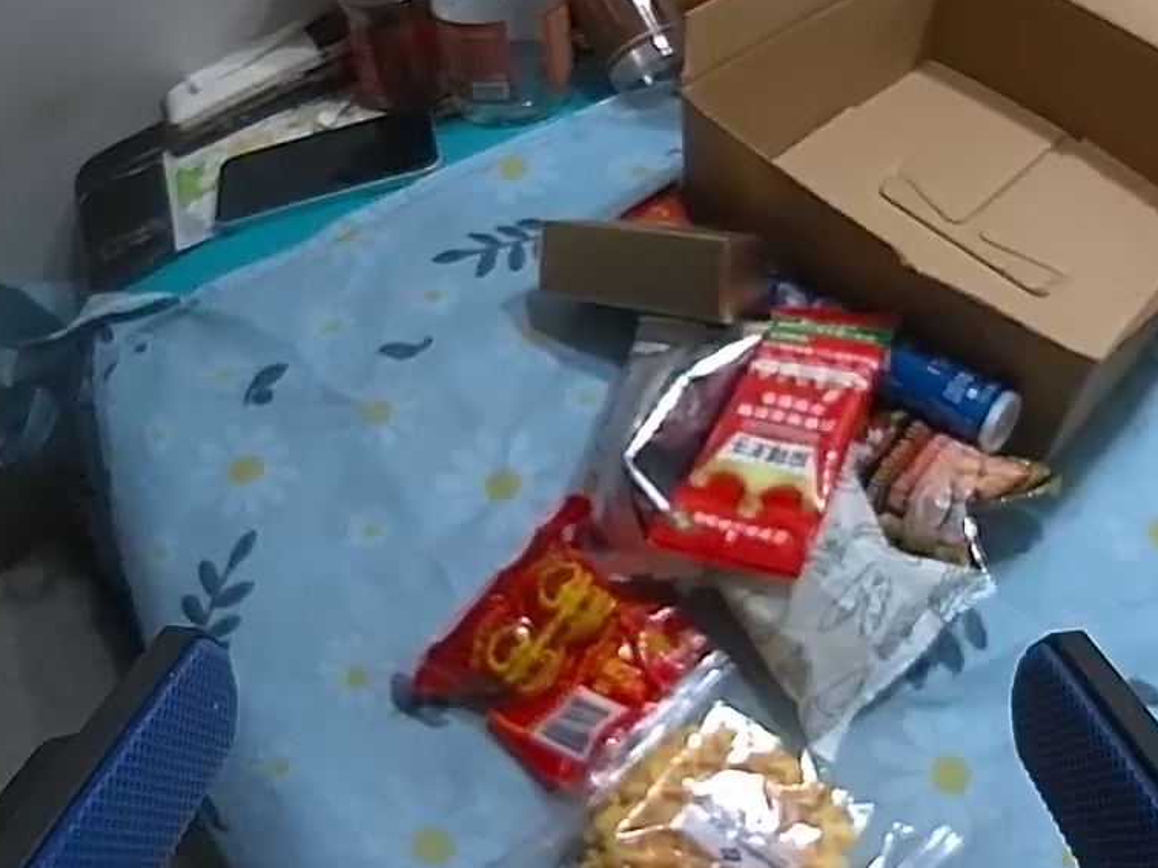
[request] Guess how far the cardboard box @ (1008, 135) is from the lens.
[reply] about 21.0 inches
[request] How broad is the tall red packet @ (751, 503)?
[reply] about 2.1 inches
[request] What's the depth to the tall red packet @ (751, 503)?
[reply] about 13.5 inches
